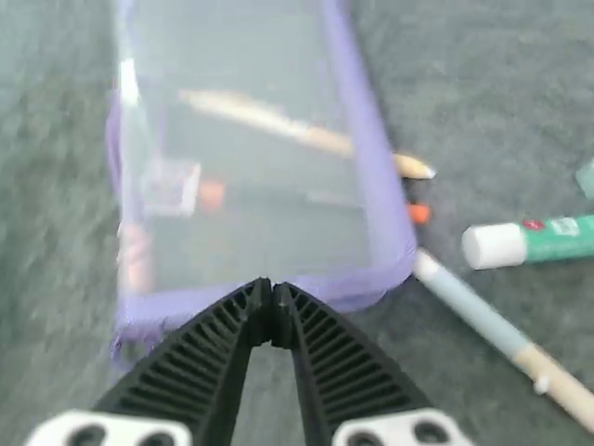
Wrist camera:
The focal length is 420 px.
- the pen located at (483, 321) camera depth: 0.181 metres
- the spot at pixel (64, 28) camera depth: 0.267 metres
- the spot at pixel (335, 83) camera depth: 0.234 metres
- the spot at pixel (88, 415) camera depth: 0.073 metres
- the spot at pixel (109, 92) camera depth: 0.245 metres
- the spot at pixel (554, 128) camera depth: 0.217 metres
